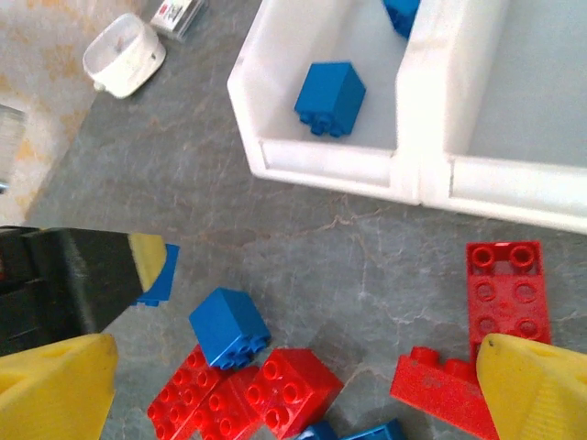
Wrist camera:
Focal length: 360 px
[request] In a NumPy image array indexed as img[row, col] with row 0 at the top, is the row index of the red lego at pixel 506,291 smaller than that of the blue lego at pixel 331,96?
[reply] no
[request] For a person standing opposite the camera and facing it, which side of the red lego at pixel 506,291 is the blue lego at pixel 331,96 on from their point of view, left or right?
[reply] right
[request] From the camera's view, which side of the red lego at pixel 506,291, left or right, is farther from the gripper?
[reply] right
[request] Were the photo printed and hung upside down on a wall, which of the red studded plastic brick at pixel 294,389 or the red lego at pixel 506,291 would be seen nearer the ceiling?
[reply] the red studded plastic brick
